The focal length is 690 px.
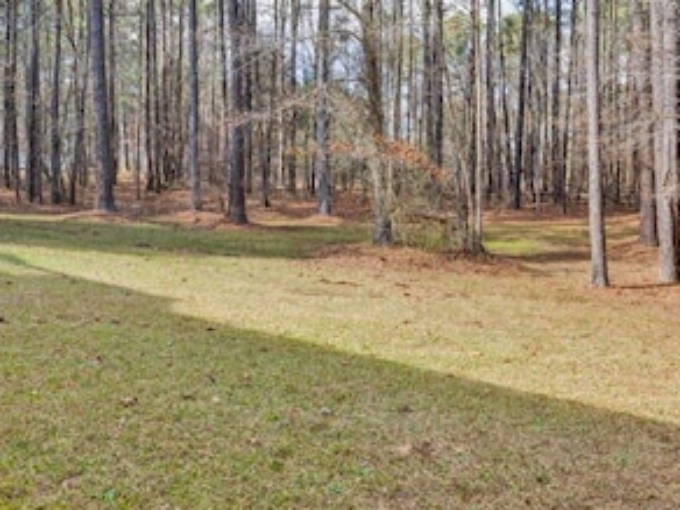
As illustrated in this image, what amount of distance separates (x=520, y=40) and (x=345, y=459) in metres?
28.2

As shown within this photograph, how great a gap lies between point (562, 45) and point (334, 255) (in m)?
20.3

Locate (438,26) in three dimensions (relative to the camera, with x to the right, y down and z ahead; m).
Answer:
(2.14, -4.99, 14.80)

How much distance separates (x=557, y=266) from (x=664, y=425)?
30.8 ft

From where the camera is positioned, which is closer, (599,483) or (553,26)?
(599,483)

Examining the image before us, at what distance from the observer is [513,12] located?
3060cm

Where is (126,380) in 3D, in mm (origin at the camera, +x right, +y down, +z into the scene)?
(-1258, 735, 4041)

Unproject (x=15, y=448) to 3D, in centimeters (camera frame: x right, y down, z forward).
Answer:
(-138, 81, 291)

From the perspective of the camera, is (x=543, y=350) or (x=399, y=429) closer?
(x=399, y=429)

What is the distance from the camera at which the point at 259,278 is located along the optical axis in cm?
937

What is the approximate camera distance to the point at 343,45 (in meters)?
14.1

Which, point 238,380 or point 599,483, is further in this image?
point 238,380

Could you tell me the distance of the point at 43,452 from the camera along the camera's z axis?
2900 mm

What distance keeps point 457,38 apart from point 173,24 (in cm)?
1261

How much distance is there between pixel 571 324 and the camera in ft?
23.9

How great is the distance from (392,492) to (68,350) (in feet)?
8.73

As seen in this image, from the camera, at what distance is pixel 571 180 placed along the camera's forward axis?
90.2 ft

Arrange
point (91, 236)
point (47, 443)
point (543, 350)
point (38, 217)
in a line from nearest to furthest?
1. point (47, 443)
2. point (543, 350)
3. point (91, 236)
4. point (38, 217)

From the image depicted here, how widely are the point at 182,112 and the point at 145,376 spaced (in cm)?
2955

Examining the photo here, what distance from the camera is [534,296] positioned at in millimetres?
9193

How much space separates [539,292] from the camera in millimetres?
9681

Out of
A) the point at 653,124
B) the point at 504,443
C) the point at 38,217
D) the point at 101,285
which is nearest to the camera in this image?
the point at 504,443

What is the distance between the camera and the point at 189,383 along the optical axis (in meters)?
4.13
